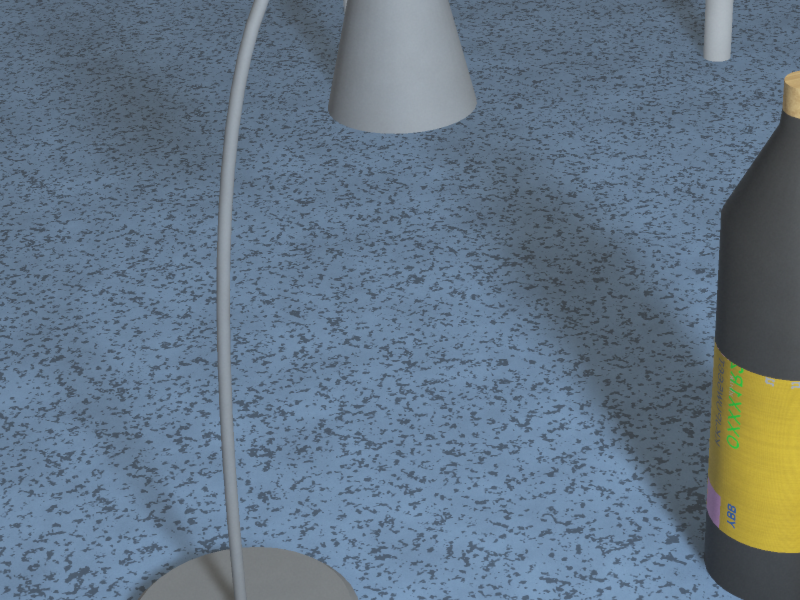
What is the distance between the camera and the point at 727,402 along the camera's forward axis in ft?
3.134

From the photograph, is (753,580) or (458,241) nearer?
(753,580)

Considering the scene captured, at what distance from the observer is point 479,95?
5.623 ft

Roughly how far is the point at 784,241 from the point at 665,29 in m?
1.009

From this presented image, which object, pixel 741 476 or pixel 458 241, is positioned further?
pixel 458 241

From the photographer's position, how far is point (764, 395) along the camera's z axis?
0.932 metres

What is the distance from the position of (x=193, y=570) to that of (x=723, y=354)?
0.340 metres

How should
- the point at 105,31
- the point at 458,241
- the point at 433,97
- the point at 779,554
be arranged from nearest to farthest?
1. the point at 433,97
2. the point at 779,554
3. the point at 458,241
4. the point at 105,31

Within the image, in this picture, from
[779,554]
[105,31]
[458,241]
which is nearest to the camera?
[779,554]

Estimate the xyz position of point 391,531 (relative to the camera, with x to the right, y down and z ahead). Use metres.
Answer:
(-0.005, 0.146, 1.078)

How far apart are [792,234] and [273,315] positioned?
1.778 ft

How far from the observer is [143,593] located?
1009 mm

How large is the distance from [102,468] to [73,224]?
0.392 m

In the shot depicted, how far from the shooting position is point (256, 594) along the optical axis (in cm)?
100.0

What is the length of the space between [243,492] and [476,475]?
154 mm

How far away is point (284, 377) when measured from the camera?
124.9cm

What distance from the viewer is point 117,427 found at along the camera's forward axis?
1200 mm

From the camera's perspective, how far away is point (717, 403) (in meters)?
0.968

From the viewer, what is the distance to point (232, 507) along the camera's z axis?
3.104 ft

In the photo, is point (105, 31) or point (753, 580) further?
point (105, 31)

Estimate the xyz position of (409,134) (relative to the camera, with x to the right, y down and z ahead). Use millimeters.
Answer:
(9, -159, 1635)

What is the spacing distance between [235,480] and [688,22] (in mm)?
1096

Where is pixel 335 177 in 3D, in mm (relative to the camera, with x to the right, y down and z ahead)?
(-59, -112, 1555)
